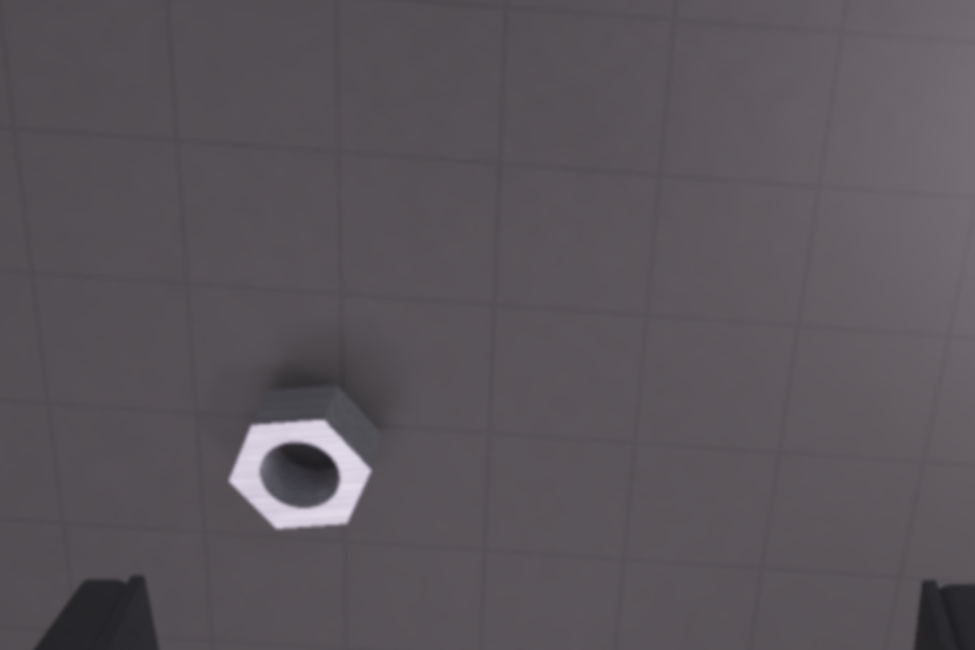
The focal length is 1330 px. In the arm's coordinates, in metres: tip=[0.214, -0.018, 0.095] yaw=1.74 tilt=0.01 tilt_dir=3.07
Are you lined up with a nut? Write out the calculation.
Nut: at (300, 485)
Going straight down, the gripper lands at: (581, 155)
Gap right in the image ≈ -0.061 m
Gap up in the image ≈ -0.074 m
Image right, in the arm's axes = (cos(yaw), sin(yaw)) = (cos(1.74), sin(1.74)) = (-0.168, 0.986)
Image up, in the arm's axes = (-sin(yaw), cos(yaw)) = (-0.986, -0.168)
Move = gap right × image right + gap up × image up = -0.061 × (-0.168, 0.986) + (-0.074) × (-0.986, -0.168) = (0.083, -0.048) m
Target = tip + move = (0.214, -0.018) + (0.083, -0.048) = (0.297, -0.066) m
Distance to move = √(0.083² + (-0.048)²) = 0.096 m
Lined up (within 0.02 m)? 0.096 ≥ 0.02, so no
